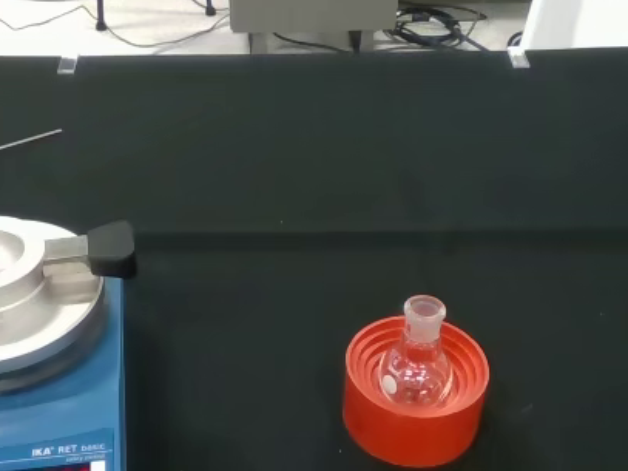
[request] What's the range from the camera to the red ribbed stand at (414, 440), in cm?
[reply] about 60.2 centimetres
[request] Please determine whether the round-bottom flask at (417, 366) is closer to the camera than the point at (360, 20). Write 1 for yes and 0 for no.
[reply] 1
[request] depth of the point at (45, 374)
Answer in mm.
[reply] about 589 millimetres
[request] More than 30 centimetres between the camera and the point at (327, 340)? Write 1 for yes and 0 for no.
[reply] 1
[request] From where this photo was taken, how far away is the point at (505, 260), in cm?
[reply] about 79.1 centimetres
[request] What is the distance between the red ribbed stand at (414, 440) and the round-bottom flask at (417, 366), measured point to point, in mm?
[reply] about 48 millimetres
